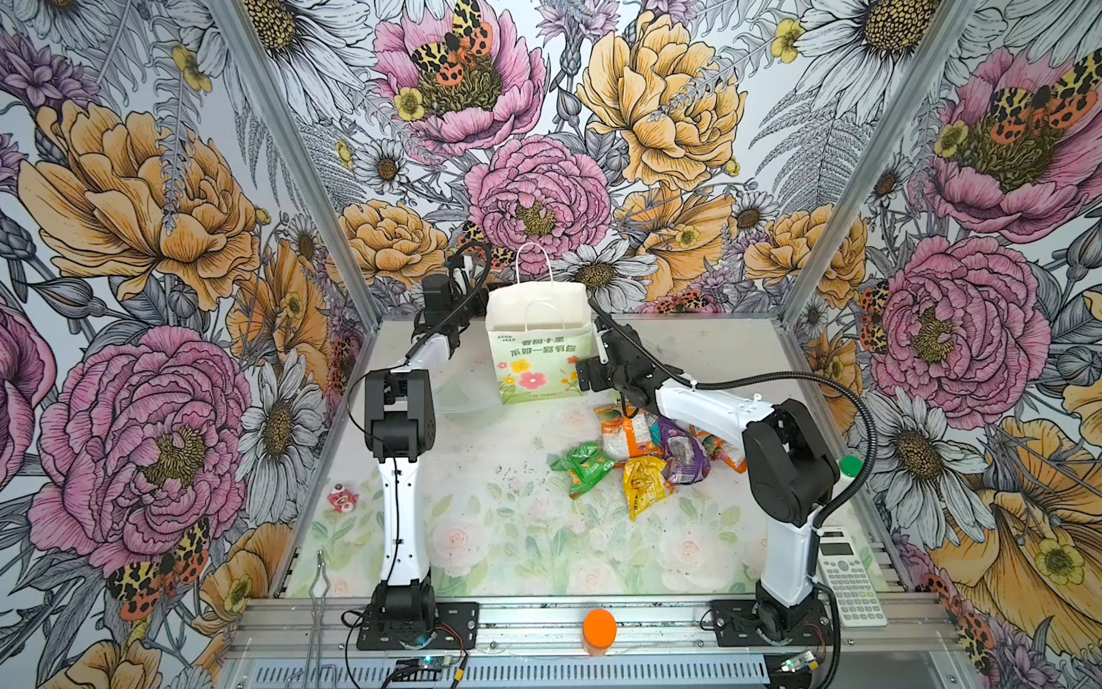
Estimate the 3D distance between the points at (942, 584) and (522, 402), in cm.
87.2
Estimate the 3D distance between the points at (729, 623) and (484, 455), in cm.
56.6
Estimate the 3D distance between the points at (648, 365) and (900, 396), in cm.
54.1
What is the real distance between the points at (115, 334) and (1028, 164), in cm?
126.7
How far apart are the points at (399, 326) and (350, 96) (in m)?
0.577
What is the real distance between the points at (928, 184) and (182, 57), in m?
1.254
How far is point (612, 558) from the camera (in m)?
0.830
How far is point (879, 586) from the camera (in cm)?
80.1
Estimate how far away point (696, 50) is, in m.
0.790
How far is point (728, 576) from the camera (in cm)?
82.1
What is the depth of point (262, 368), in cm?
82.3
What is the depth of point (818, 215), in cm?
104.3
